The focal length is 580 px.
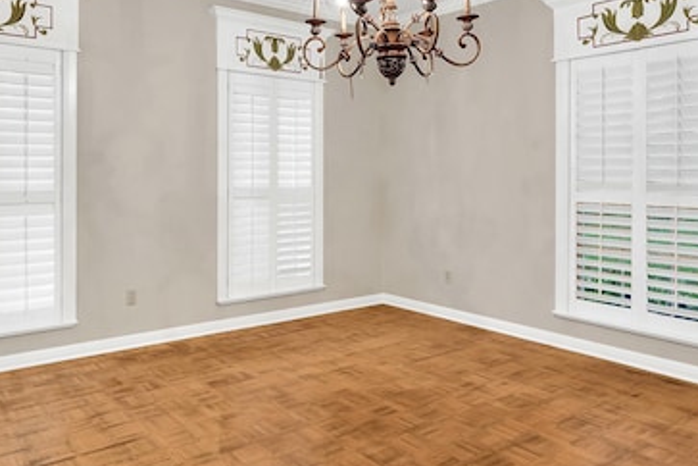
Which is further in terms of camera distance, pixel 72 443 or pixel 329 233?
pixel 329 233

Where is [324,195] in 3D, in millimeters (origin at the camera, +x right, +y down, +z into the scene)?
(-264, -374, 5570)

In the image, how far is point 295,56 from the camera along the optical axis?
5.16 m

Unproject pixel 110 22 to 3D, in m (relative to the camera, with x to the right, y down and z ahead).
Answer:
(-1.78, -1.58, 3.98)

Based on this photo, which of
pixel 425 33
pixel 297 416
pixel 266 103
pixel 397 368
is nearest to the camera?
pixel 425 33

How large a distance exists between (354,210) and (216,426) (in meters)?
3.14

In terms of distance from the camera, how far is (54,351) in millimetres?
3931

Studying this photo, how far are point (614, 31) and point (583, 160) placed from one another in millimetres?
949

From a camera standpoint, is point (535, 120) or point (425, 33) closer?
point (425, 33)

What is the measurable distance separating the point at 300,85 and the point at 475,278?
234 centimetres

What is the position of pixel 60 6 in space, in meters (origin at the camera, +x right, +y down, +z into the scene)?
(-2.04, -1.60, 3.71)

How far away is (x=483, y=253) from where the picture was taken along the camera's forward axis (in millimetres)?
5318

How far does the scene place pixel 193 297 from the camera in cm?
467

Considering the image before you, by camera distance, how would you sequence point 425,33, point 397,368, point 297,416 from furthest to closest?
point 397,368 → point 297,416 → point 425,33

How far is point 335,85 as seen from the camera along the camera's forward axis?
5.55 metres

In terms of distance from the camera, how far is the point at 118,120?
4087 millimetres

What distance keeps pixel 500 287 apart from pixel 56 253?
3609 mm

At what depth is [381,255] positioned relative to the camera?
6.16 metres

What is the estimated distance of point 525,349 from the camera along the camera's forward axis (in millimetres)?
4775

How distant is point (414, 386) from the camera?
12.7 ft

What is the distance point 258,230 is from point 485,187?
2.02m

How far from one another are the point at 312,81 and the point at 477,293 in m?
2.43
